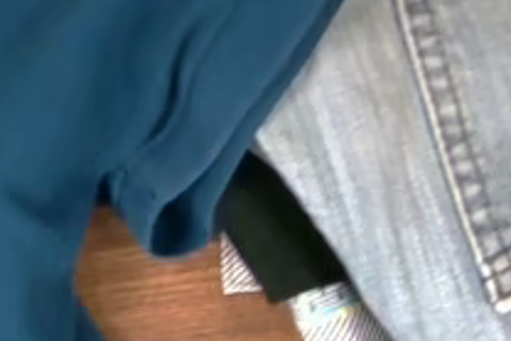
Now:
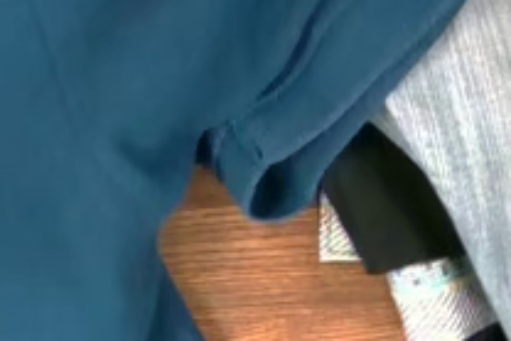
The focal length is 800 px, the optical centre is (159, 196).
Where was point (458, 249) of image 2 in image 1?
[344, 274]
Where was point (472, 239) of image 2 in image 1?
[352, 264]
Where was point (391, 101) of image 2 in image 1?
[261, 136]
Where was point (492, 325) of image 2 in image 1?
out of view
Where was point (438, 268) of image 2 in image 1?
[333, 293]
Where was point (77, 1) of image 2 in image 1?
out of view
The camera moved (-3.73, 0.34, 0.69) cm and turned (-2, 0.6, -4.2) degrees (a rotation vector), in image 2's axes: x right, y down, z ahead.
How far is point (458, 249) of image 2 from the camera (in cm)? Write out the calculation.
In image 1: (344, 274)
Lens distortion: small
Without the rotation = (344, 274) rotated by (2, -0.6, 4.2) degrees = (329, 259)
Shift in x = 329 − 458 = -129 px
Pixels from centre = 329 − 159 = 170 px
Depth = (focal length × move right − pixels from centre × move ahead) ÷ shift = (800 × (-3.73) − 170 × 0.69) ÷ (-129) = (-2984 − 117.3) ÷ (-129) = -3101.3 ÷ (-129) = 24.0 cm
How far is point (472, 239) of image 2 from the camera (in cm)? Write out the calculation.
In image 1: (352, 264)
Lens distortion: small
Without the rotation = (352, 264) rotated by (2, -0.6, 4.2) degrees = (338, 249)
Shift in x = 338 − 472 = -134 px
Pixels from centre = 338 − 159 = 179 px
Depth = (focal length × move right − pixels from centre × move ahead) ÷ shift = (800 × (-3.73) − 179 × 0.69) ÷ (-134) = (-2984 − 123.51) ÷ (-134) = -3107.51 ÷ (-134) = 23.2 cm
